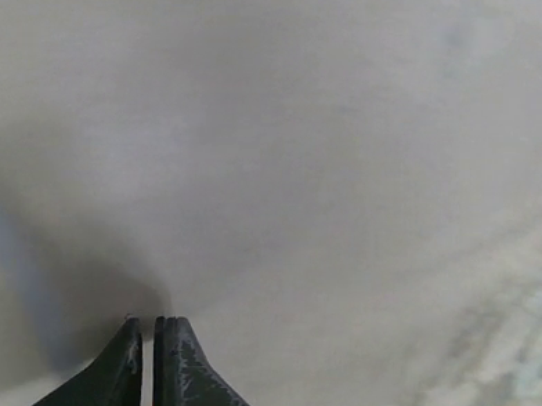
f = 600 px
Prompt: I'd like to know which is nearer the camera: the spot at pixel (203, 134) or the spot at pixel (538, 91). Tell me briefly.
Response: the spot at pixel (203, 134)

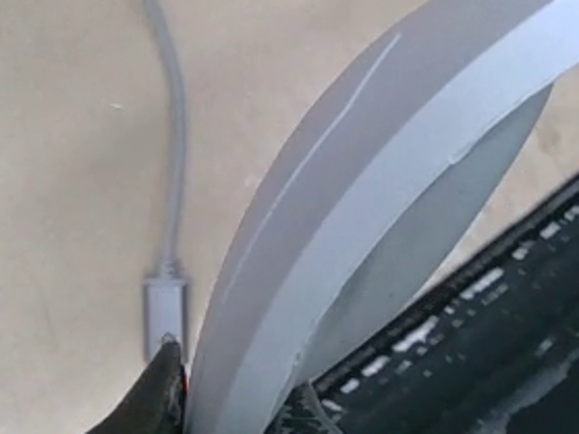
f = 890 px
Prompt: I'd like to know which is nearer the camera: the spot at pixel (119, 366) or the spot at pixel (515, 374). Tell me briefly.
Response: the spot at pixel (119, 366)

